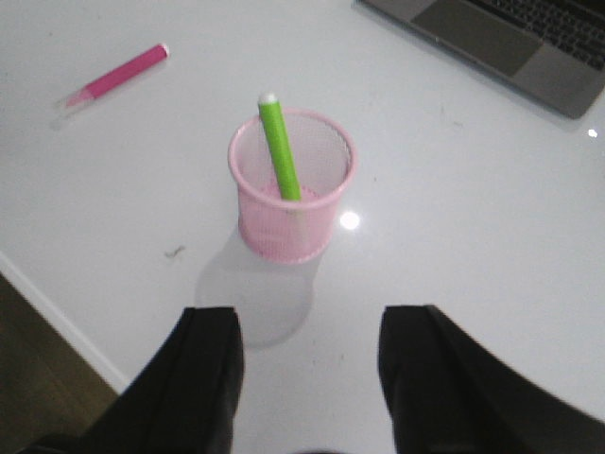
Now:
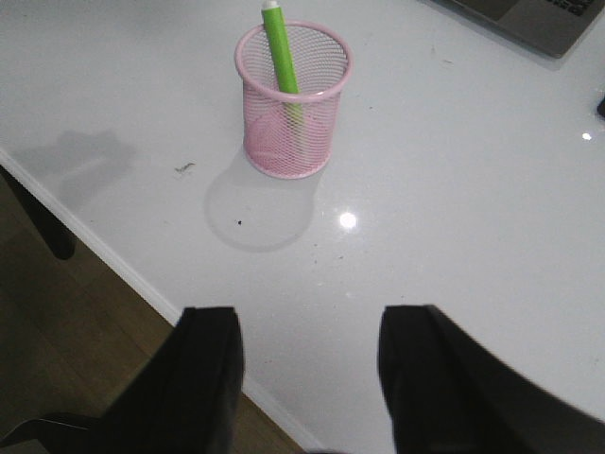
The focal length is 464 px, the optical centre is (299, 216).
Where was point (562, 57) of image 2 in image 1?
[580, 117]
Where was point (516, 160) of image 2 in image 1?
[528, 242]
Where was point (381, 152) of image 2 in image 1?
[385, 232]
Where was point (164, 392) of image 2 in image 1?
on the gripper
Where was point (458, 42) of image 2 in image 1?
[468, 100]
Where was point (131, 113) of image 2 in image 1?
[122, 187]
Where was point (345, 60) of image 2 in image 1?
[348, 154]
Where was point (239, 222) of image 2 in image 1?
hidden
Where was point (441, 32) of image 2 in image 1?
[452, 89]
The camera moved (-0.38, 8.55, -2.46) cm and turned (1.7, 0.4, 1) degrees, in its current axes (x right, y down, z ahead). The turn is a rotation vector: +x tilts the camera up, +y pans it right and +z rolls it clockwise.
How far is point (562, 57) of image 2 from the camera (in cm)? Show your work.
Match in image 1: (580, 117)
Lens distortion: small
With the camera's turn undone = (580, 117) rotated by (-1.7, -0.4, -1) degrees = (572, 127)
Shift in y = 127 - 57 = 70 px
Pixels from centre = 127 - 216 = -89 px
Depth = (focal length * move down - pixels from centre * move ahead) / shift = (464 * 8.55 - (-89) * (-2.46)) / 70 = (3967.2 - 218.94) / 70 = 3748.26 / 70 = 53.5 cm
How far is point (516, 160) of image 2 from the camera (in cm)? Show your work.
Match in image 1: (528, 242)
Lens distortion: small
With the camera's turn undone = (528, 242) rotated by (-1.7, -0.4, -1) degrees = (525, 252)
Shift in y = 252 - 160 = 92 px
Pixels from centre = 252 - 216 = 36 px
Depth = (focal length * move down - pixels from centre * move ahead) / shift = (464 * 8.55 - 36 * (-2.46)) / 92 = (3967.2 - (-88.56)) / 92 = 4055.76 / 92 = 44.1 cm
